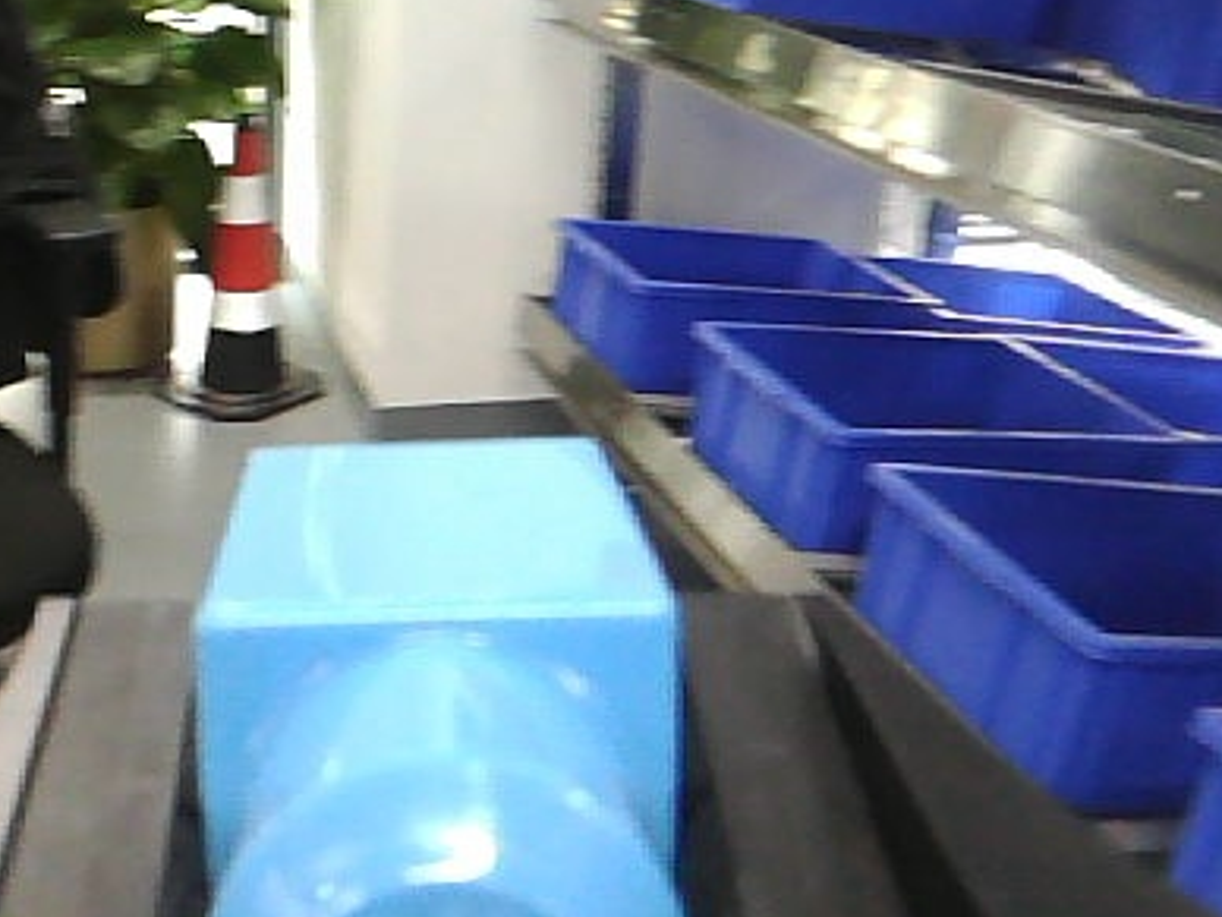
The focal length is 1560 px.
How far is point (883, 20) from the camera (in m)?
1.801
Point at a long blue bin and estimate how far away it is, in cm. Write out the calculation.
Location: (801, 411)
Edges: (693, 434), (1165, 453)
Apparent size = √((1165 - 693)² + (453 - 434)²) = 472 px
Physical size ≈ 52.3 cm
Depth = focal length · physical size / apparent size = 1560 · 52.3 / 472 = 172.9 cm
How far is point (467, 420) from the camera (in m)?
2.612
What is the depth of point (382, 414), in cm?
258.9
